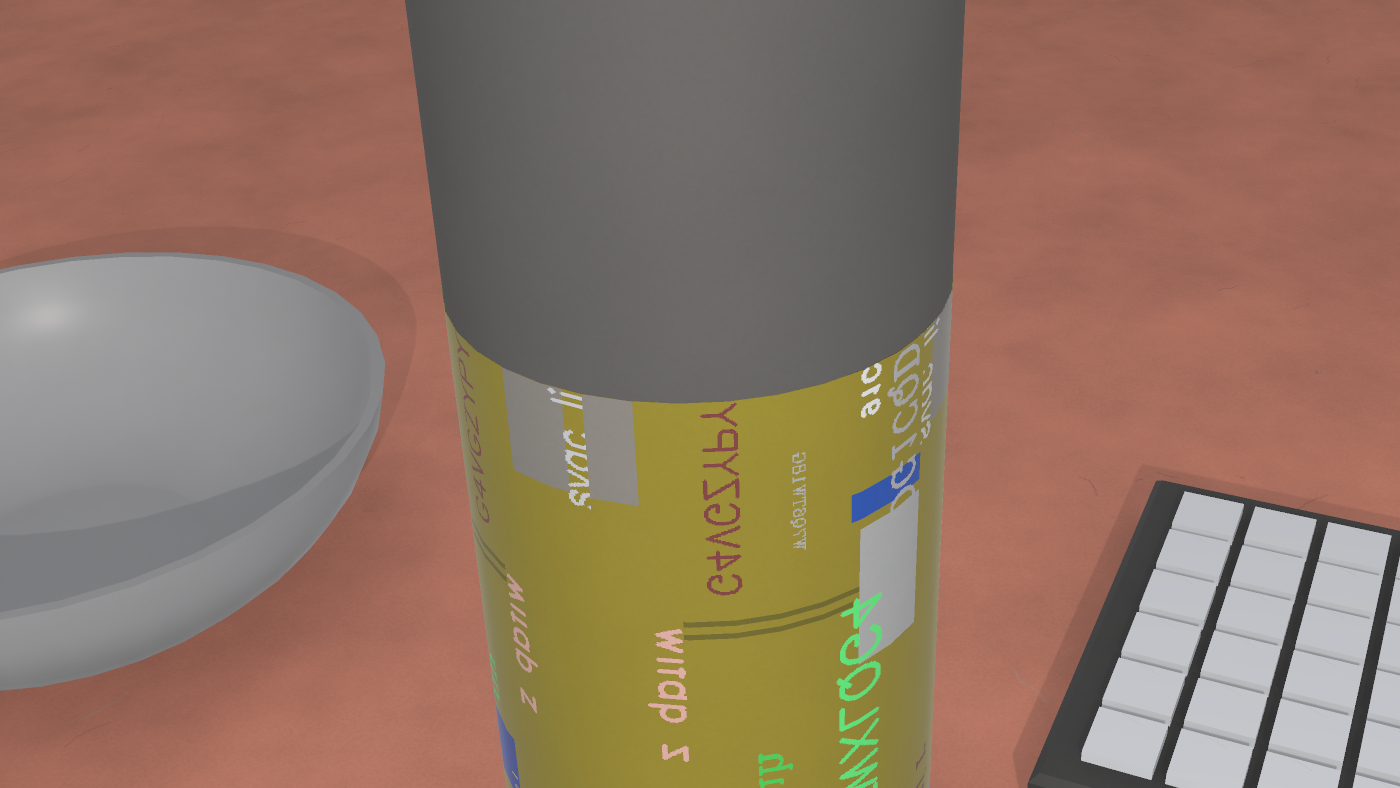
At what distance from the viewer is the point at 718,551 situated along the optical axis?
275 millimetres

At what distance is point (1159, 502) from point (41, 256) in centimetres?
43.4

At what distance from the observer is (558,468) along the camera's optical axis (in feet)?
0.899

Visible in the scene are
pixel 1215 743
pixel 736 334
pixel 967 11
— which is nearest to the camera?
pixel 736 334

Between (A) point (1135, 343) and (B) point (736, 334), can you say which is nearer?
(B) point (736, 334)

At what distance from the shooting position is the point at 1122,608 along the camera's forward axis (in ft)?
1.431

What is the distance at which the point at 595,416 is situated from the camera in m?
0.265

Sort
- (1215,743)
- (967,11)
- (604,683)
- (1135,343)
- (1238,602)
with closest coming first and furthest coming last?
(604,683) → (1215,743) → (1238,602) → (1135,343) → (967,11)

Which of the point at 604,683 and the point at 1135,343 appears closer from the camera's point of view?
the point at 604,683

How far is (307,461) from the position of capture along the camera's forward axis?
50.2 cm

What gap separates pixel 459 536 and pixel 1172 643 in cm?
20.2

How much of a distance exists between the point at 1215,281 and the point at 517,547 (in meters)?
0.391

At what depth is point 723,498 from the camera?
0.884 feet

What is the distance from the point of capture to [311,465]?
0.499 m

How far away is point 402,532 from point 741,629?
23.5 centimetres

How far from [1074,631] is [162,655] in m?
0.241

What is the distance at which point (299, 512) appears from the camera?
1.385 feet

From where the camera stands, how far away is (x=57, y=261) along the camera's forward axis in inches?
21.11

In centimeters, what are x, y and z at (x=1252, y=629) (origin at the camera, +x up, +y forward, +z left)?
(-5.8, 42.3, -13.6)

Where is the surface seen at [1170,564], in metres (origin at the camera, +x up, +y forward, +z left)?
(-0.044, 0.446, -0.122)

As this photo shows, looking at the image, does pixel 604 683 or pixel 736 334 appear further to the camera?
pixel 604 683

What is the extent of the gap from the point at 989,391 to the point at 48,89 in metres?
0.503

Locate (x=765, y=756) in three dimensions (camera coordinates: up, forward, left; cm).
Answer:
(-6.3, 29.9, -1.1)
